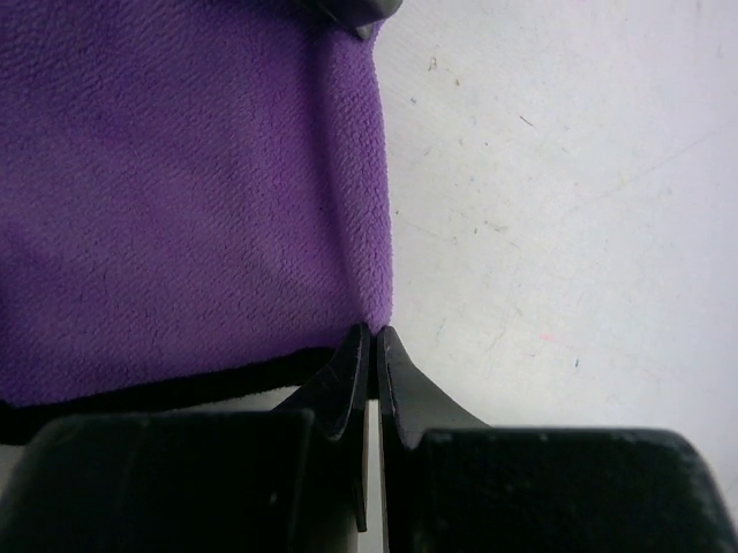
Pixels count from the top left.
Depth of the spot at (279, 258) from the viewer? Answer: roughly 0.154 m
What is the distance between the camera and the spot at (572, 120)? Answer: roughly 0.252 m
Nearer to camera: the spot at (157, 343), or the spot at (581, 93)? Answer: the spot at (157, 343)
Say the depth of the spot at (399, 19). Answer: roughly 0.188 m
